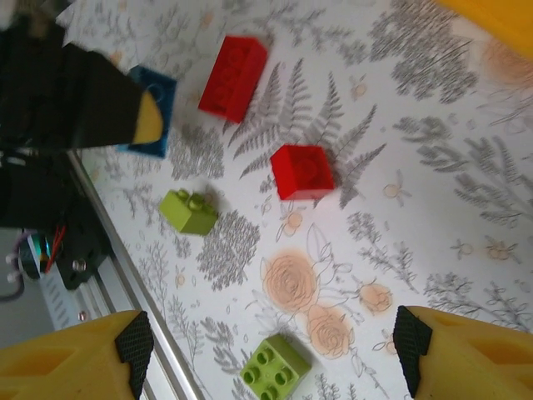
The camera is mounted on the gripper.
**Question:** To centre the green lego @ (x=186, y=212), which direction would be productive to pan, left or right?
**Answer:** left

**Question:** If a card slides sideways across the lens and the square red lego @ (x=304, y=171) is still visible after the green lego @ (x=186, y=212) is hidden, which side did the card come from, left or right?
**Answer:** left

